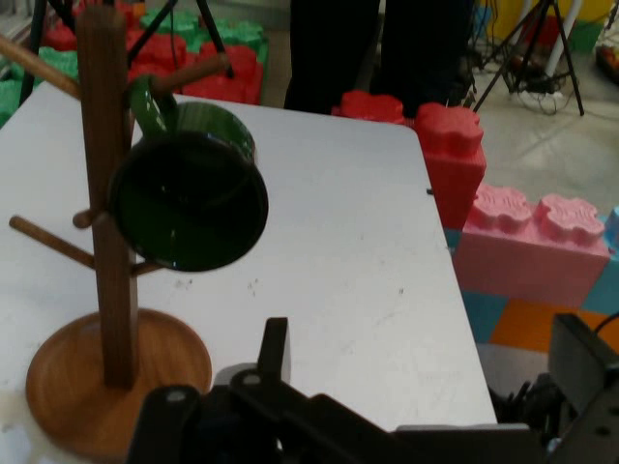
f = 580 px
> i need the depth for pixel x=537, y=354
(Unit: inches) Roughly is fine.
55 in
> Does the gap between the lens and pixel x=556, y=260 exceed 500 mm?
yes
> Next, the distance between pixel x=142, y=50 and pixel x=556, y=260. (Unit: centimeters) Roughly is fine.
94 cm
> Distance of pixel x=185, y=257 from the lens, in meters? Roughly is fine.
0.36 m
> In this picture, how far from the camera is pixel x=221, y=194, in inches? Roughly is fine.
16 in
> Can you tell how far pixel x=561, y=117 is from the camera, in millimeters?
2521 mm
